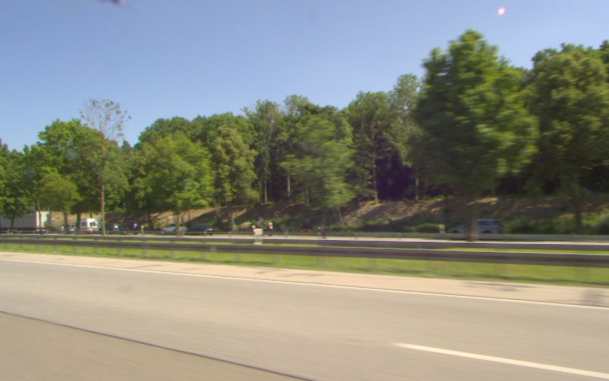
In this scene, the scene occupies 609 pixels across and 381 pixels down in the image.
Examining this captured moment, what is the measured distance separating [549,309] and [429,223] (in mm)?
41725

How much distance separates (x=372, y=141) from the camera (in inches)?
2616

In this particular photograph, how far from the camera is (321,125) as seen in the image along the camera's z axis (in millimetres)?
29319

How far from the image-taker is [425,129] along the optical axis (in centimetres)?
2256

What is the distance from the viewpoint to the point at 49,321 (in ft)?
24.1

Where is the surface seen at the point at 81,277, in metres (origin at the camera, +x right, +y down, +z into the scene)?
(-6.11, 2.34, 13.16)

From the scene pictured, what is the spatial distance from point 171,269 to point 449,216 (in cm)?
4309

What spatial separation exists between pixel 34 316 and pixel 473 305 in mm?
7382

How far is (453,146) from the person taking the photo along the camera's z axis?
21.8m

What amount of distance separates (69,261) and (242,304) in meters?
12.8

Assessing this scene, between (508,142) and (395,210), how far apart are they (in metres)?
39.9

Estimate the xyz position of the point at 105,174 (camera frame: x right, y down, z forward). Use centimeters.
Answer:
(-1925, -141, 4696)

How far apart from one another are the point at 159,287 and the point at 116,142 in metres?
39.2

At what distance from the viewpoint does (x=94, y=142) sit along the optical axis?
49.5 meters

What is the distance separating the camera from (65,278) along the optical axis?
13.0 m

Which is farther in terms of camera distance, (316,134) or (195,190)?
(195,190)

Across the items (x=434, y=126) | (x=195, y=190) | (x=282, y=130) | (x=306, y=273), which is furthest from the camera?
(x=282, y=130)

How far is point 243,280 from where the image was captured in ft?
39.7

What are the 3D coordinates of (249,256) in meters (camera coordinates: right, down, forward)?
(-2.41, 2.87, 20.72)

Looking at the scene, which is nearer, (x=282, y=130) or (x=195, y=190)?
(x=195, y=190)

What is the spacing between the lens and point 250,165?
2780 inches

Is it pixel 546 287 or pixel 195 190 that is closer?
pixel 546 287

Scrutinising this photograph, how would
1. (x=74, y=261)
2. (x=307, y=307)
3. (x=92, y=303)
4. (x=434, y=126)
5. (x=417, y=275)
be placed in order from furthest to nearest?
(x=434, y=126)
(x=74, y=261)
(x=417, y=275)
(x=92, y=303)
(x=307, y=307)
